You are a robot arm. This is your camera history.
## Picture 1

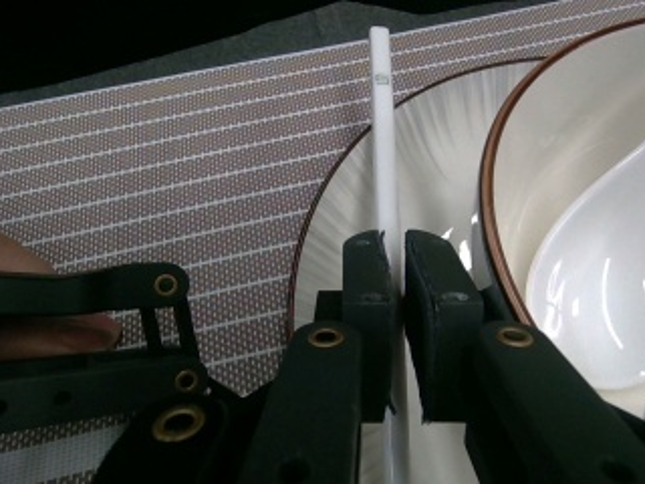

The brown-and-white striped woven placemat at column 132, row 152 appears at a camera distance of 19.7 cm.
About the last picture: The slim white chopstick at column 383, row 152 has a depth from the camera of 11.7 cm.
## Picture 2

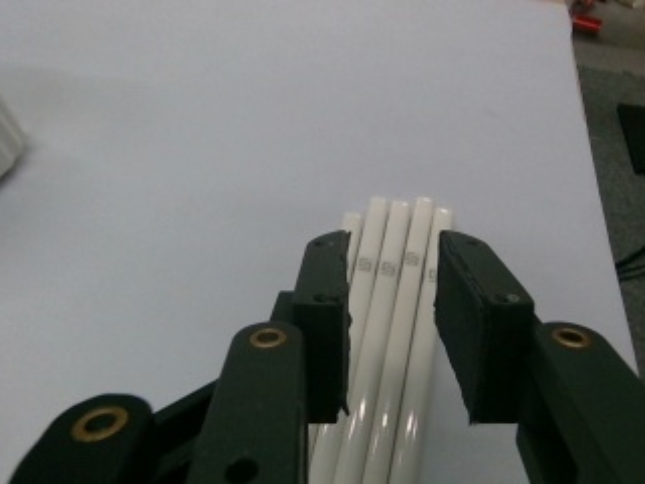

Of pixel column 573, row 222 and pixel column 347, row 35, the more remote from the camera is pixel column 347, row 35.
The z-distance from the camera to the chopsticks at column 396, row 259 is 14.9 cm.
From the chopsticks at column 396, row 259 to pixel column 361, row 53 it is 14.2 cm.
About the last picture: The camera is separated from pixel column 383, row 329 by 13.4 cm.
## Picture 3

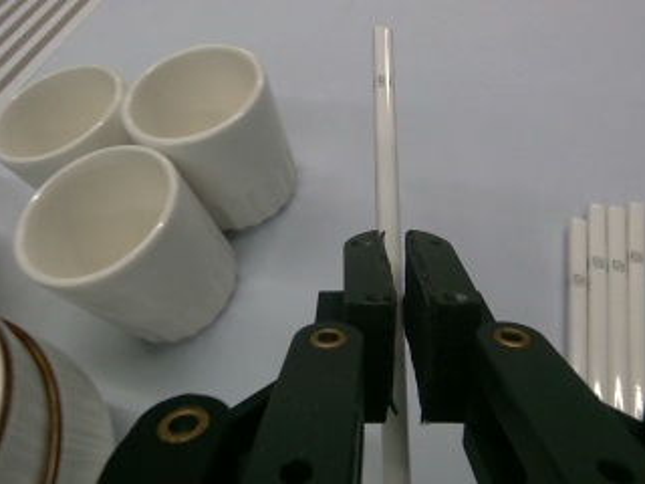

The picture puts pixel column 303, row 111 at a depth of 27.3 cm.
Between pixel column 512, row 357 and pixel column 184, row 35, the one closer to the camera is pixel column 512, row 357.
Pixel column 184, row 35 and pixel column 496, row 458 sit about 36.3 cm from each other.
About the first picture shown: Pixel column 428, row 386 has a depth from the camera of 7.8 cm.
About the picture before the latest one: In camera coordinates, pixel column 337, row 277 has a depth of 8.2 cm.
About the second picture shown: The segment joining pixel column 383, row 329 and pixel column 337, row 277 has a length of 5.8 cm.
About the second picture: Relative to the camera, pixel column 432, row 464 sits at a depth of 11.3 cm.
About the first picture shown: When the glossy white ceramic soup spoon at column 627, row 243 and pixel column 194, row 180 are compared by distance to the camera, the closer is the glossy white ceramic soup spoon at column 627, row 243.
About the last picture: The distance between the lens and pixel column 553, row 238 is 19.7 cm.
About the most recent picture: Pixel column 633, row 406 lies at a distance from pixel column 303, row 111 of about 22.5 cm.
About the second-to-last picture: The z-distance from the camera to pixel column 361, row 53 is 24.0 cm.
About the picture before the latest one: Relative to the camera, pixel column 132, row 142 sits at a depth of 20.1 cm.
